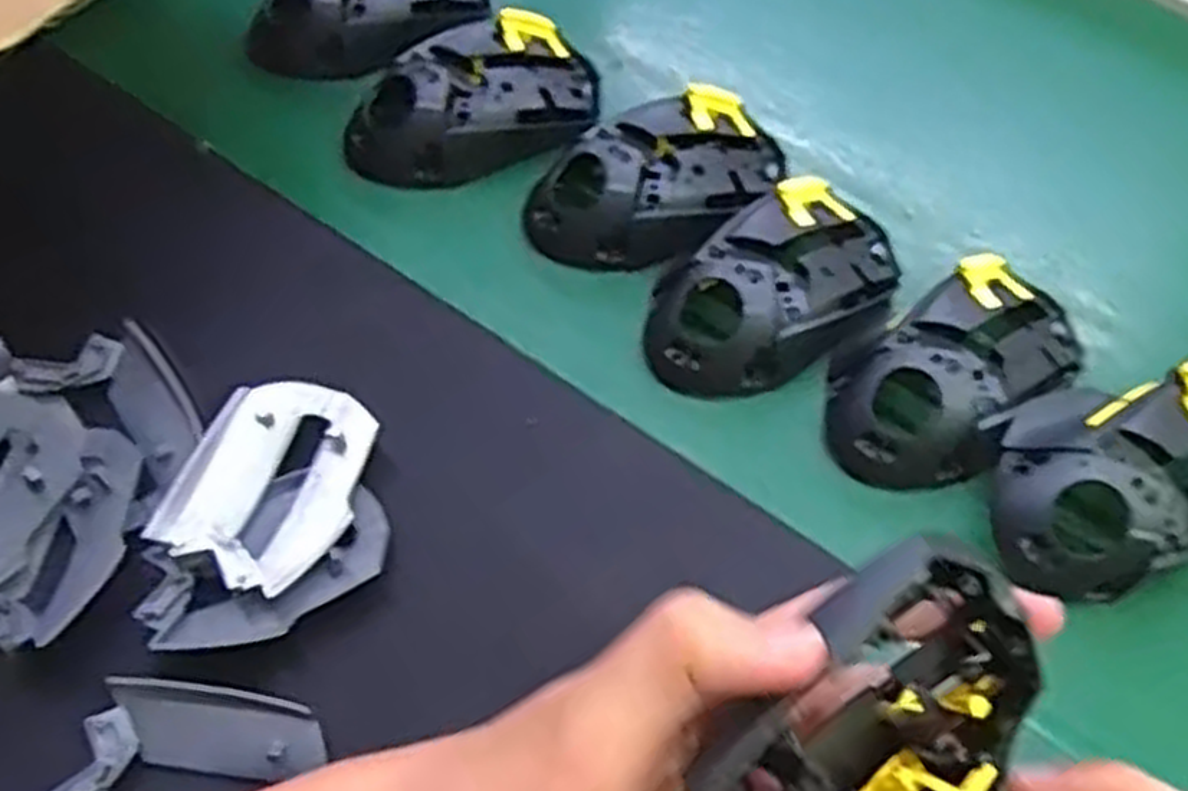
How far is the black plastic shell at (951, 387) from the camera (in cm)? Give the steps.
Endpoints: (841, 470), (1054, 300)
True size ≈ 10.6 cm
Apparent size = √((1054 - 841)² + (470 - 300)²) = 273 px
Focal length ≈ 1080 px
Depth = focal length × true size / apparent size = 1080 × 10.6 / 273 = 41.9 cm
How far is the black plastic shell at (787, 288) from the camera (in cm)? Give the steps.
Endpoints: (653, 377), (875, 221)
True size ≈ 11.0 cm
Apparent size = √((875 - 653)² + (377 - 221)²) = 271 px
Depth = focal length × true size / apparent size = 1080 × 11.0 / 271 = 43.8 cm
